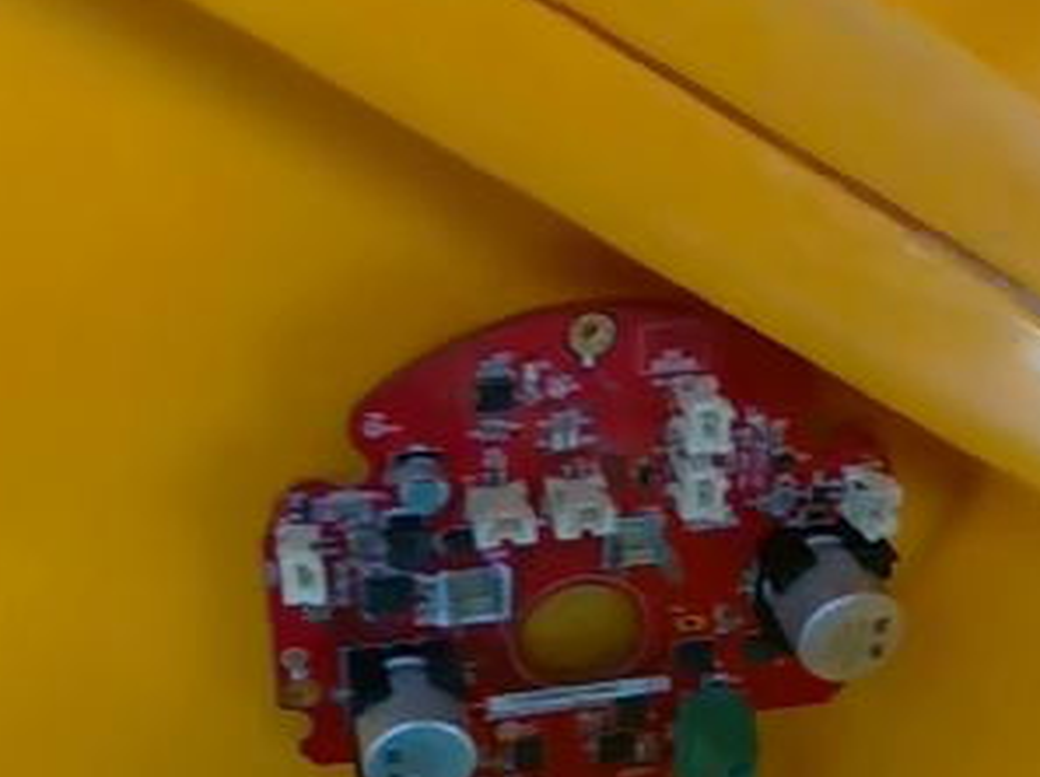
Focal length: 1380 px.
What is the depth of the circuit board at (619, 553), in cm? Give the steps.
True span ≈ 8.8 cm
Opposite edges: (267, 590), (890, 526)
Span in the image = sqrt((890 - 267)^2 + (590 - 526)^2) = 626 px
Distance from the camera = focal length * true span / span in the image = 1380 * 8.8 / 626 = 19.4 cm
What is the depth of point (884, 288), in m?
0.129
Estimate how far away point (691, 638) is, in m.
0.206
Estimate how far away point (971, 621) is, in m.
0.194
